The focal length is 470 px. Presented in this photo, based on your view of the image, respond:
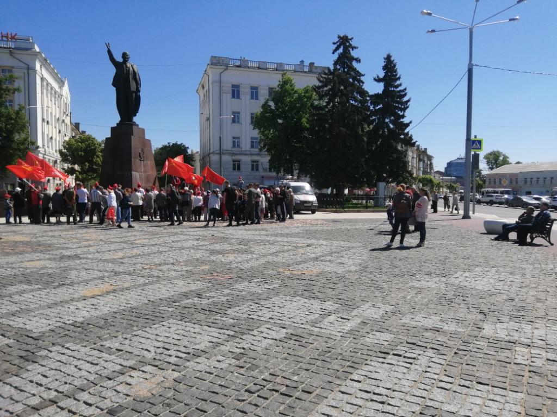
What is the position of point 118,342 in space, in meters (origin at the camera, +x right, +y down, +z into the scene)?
(-1.62, 1.36, 4.74)

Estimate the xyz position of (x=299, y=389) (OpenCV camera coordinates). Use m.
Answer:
(0.17, 1.43, 3.70)

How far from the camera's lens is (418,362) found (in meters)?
4.25

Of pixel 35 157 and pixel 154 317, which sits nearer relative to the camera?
pixel 154 317

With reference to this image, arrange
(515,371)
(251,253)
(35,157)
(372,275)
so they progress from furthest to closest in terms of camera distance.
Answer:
(35,157) > (251,253) > (372,275) > (515,371)

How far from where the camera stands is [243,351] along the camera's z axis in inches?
178

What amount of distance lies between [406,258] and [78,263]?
23.2 ft

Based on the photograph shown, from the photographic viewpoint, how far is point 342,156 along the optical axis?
4153cm

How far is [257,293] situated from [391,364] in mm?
3078

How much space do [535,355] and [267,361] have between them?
2525mm

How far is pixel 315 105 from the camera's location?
4638cm

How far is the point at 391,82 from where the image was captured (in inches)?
1794

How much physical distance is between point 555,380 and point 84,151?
57620 mm

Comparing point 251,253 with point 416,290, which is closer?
point 416,290

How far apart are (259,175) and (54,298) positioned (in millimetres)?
54916

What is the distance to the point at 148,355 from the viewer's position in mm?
4379

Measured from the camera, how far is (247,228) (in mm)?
18719

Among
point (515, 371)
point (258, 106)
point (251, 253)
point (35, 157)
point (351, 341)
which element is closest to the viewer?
point (515, 371)

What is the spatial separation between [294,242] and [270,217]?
36.4 ft

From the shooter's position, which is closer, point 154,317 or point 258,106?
point 154,317

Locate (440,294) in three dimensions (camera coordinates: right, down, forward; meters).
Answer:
(2.42, 1.28, 6.97)

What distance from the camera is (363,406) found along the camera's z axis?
342cm

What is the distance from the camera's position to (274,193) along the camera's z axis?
76.5 feet
